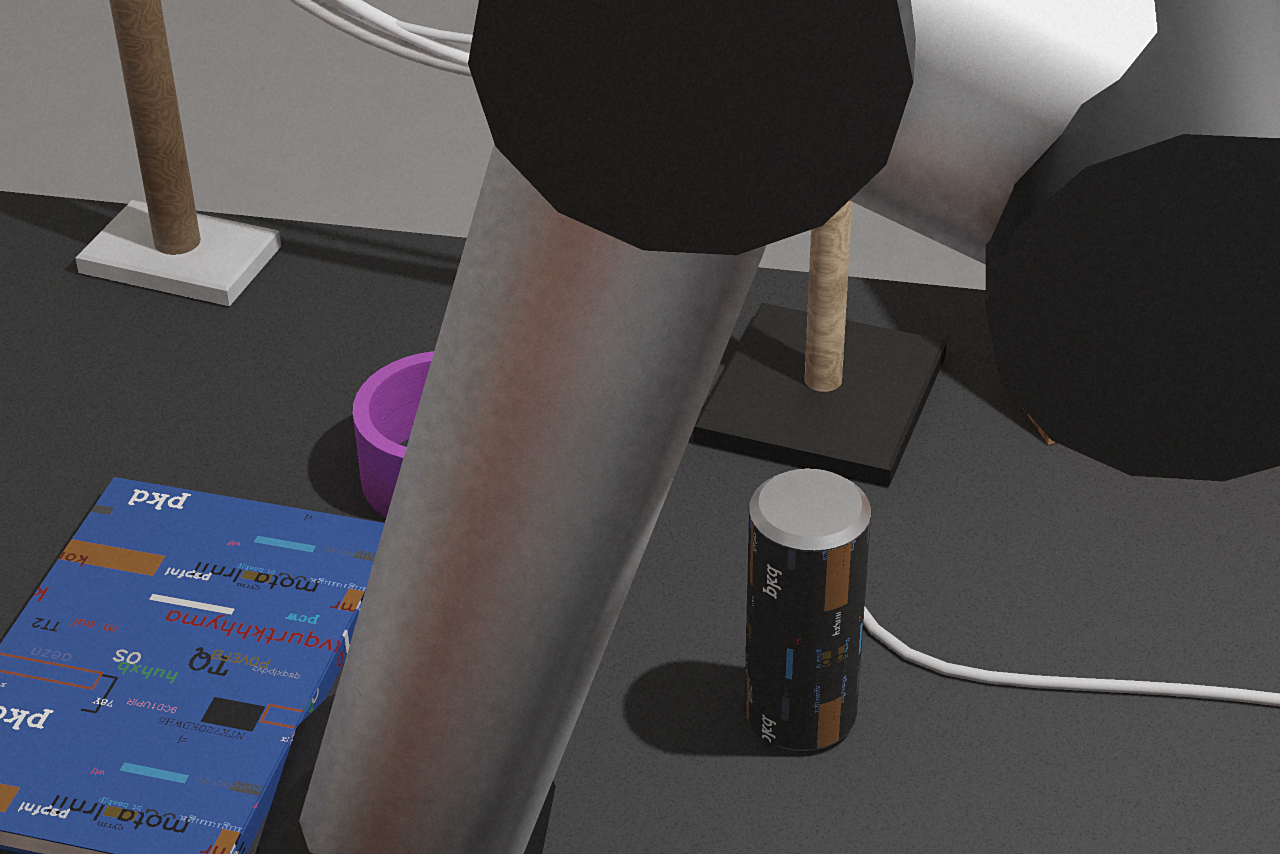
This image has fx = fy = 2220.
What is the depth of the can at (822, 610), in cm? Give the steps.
True span ≈ 5.1 cm
Opposite edges: (747, 607), (863, 612)
Span in pixels = √((863 − 747)² + (612 − 607)²) = 116 px
Depth = focal length × true span ÷ span in pixels = 2220 × 5.1 ÷ 116 = 97.6 cm
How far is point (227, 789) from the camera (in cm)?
99.9
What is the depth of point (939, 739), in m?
1.04
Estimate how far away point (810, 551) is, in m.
0.95
